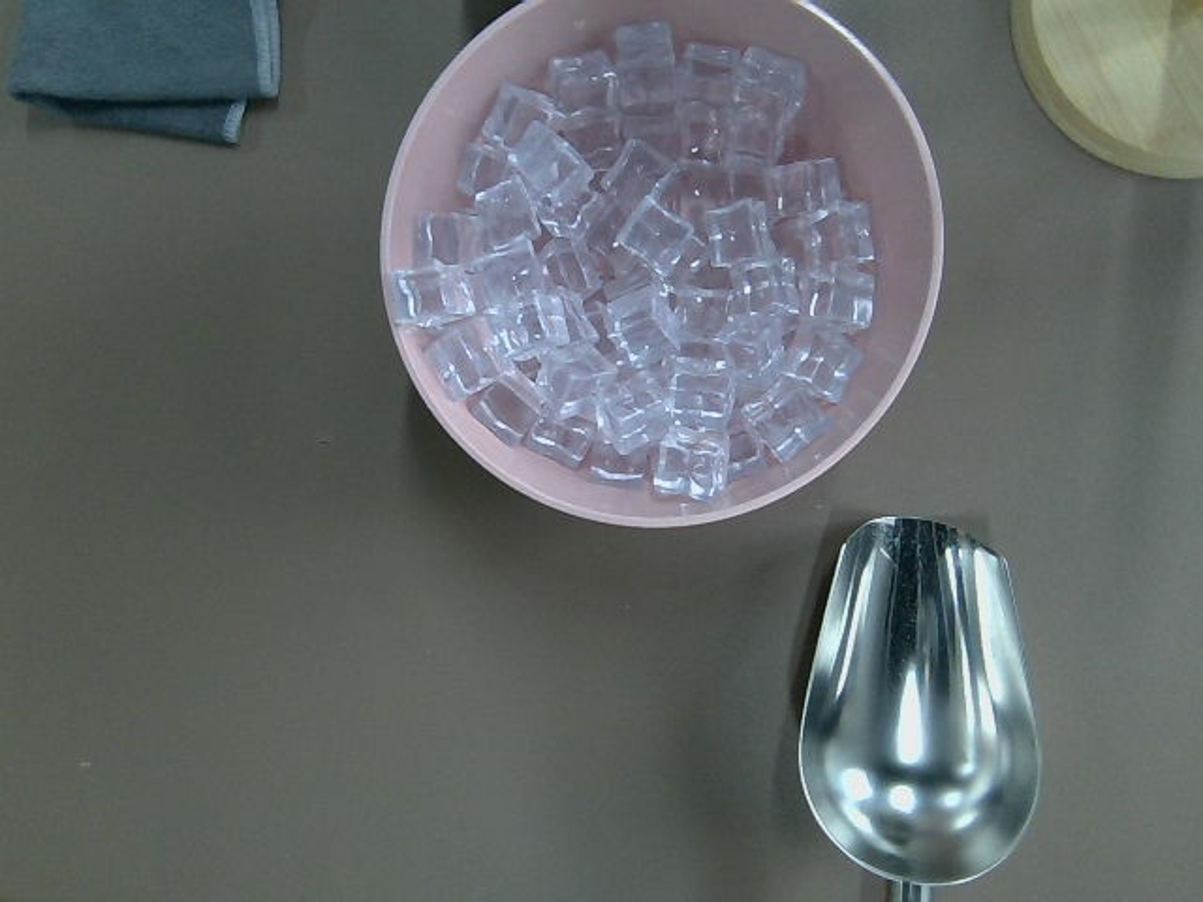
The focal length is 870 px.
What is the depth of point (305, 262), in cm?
41.8
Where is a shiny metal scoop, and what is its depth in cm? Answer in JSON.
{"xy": [916, 750], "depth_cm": 36.9}
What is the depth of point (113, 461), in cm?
42.9
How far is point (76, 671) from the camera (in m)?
0.43
